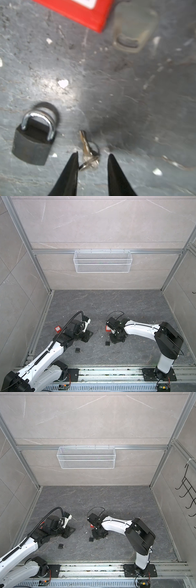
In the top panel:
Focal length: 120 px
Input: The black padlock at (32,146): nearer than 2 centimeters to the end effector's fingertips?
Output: Nope
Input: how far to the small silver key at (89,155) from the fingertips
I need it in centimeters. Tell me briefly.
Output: The gap is 1.4 centimeters.
